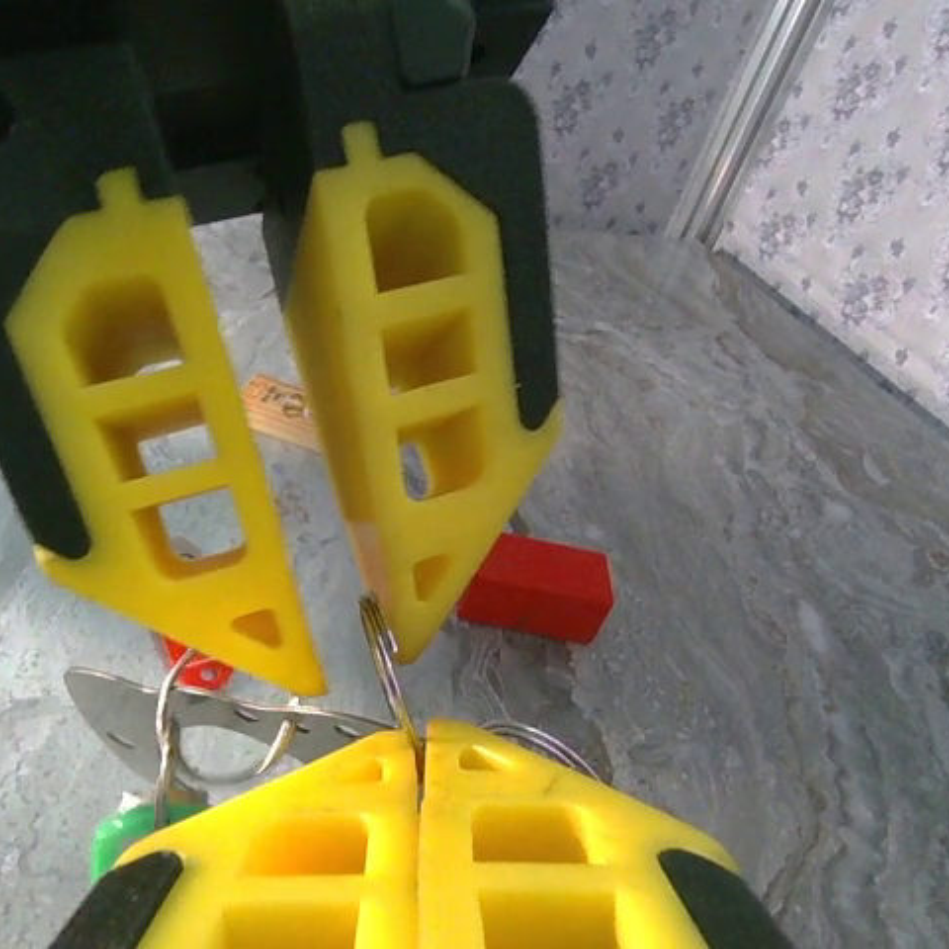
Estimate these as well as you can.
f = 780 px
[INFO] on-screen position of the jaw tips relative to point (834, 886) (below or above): above
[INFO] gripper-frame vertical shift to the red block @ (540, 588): down: 10.4 centimeters
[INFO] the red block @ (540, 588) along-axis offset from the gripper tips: 19.6 centimeters
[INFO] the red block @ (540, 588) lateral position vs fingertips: right: 5.3 centimeters
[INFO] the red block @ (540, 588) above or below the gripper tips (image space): above
